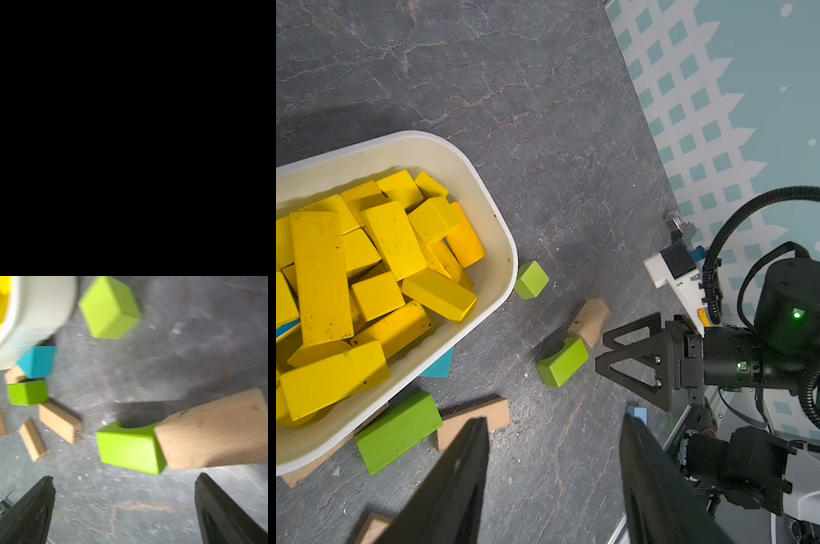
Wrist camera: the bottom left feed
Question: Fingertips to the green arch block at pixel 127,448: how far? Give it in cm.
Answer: 4.1 centimetres

